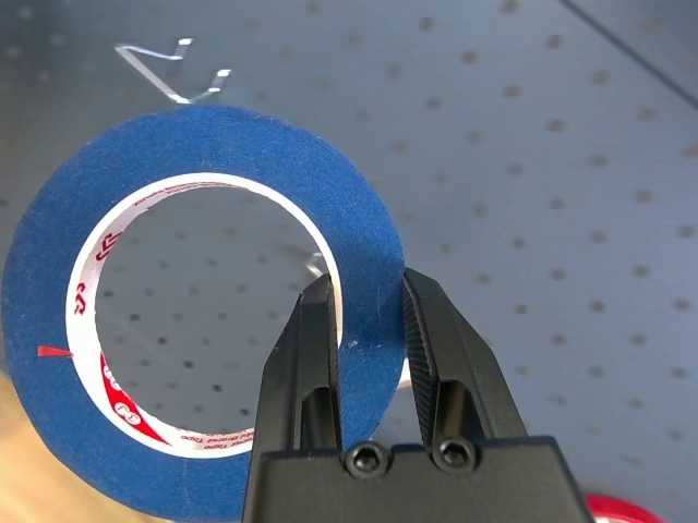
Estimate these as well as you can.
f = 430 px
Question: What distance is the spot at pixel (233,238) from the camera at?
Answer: 26.1 cm

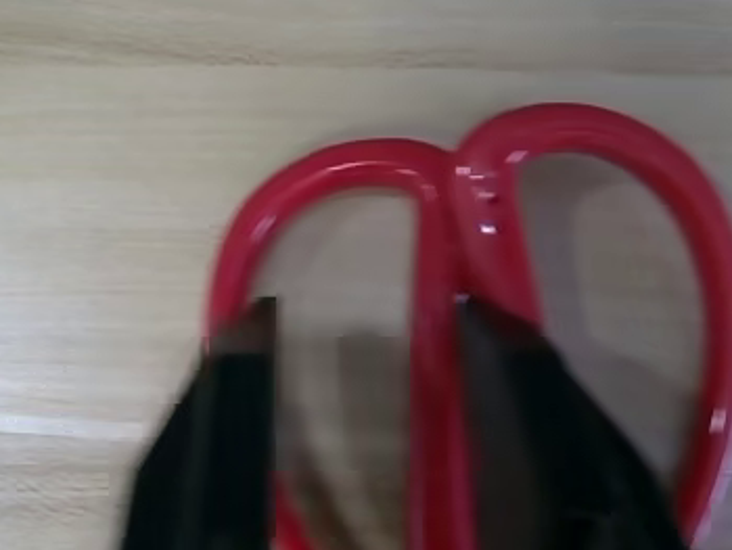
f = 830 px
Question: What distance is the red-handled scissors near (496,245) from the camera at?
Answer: 12.6 cm

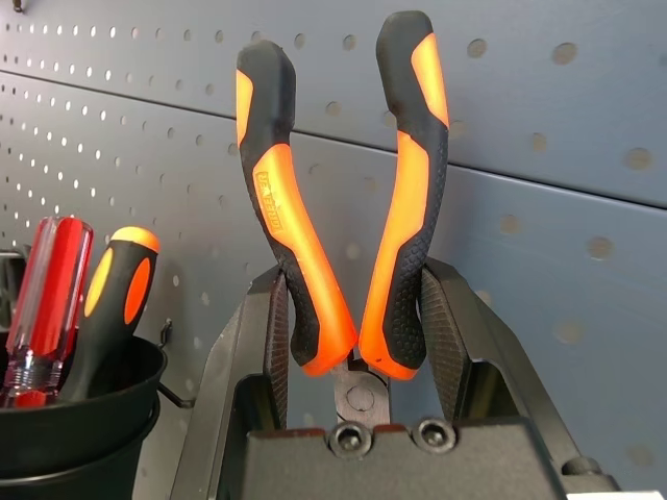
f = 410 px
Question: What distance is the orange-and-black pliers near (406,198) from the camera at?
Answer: 9.7 cm

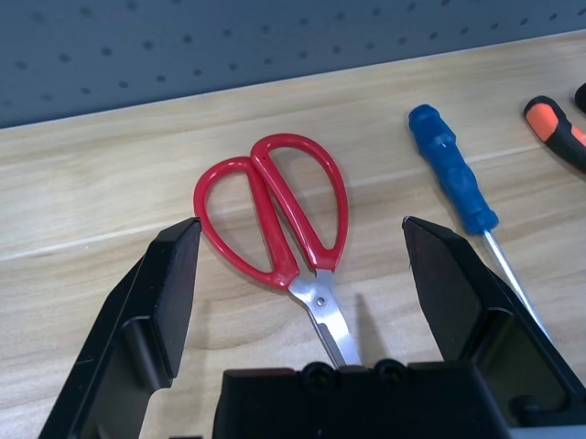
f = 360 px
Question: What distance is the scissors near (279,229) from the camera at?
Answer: 20.6 cm

